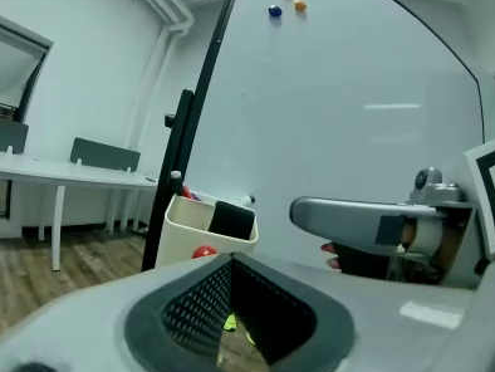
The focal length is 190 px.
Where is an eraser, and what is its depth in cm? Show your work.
Location: (233, 218)
Opposite edges: (213, 215), (252, 226)
Span in the image = sqrt((252 - 213)^2 + (226 - 215)^2) = 41 px
True span: about 5.2 cm
Depth = focal length * true span / span in the image = 190 * 5.2 / 41 = 24.1 cm
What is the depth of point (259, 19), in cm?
33.2
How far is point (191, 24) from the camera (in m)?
2.169
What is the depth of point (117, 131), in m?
2.009
